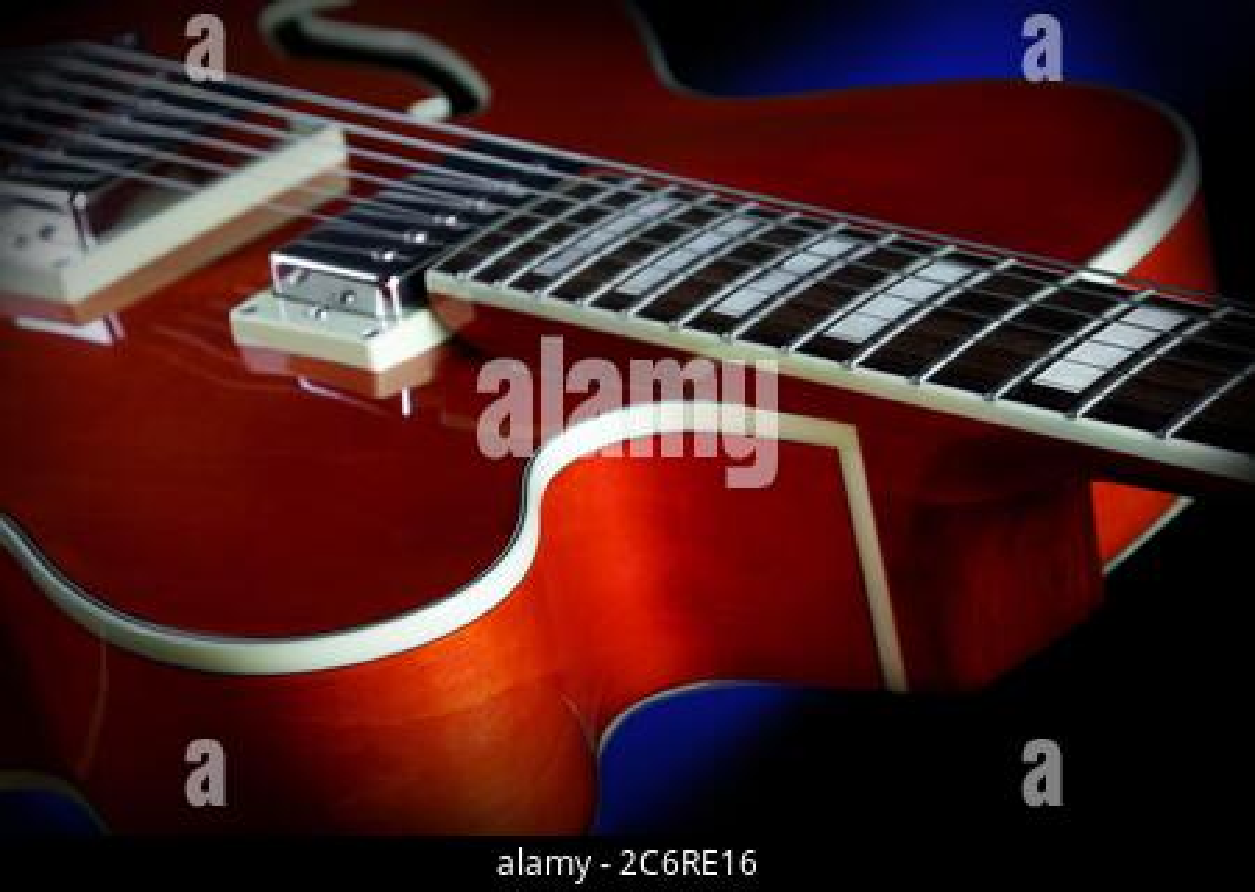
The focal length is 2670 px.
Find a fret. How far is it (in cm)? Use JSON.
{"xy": [1019, 335], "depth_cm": 63.9}
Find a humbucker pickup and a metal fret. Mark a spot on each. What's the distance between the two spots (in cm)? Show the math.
Humbucker pickup: pixel (380, 266), depth ≈ 71.0 cm
Metal fret: pixel (589, 229), depth ≈ 71.2 cm
Offset across the image ≈ 5.6 cm
Depth offset = 71.2 - 71.0 = 0.2 cm
Straight-line distance = √(offset across the image² + depth offset²) = √(5.6² + 0.2²) = 5.6 cm
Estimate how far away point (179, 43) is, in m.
0.871
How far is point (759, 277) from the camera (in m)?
0.680
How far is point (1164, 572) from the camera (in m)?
0.783
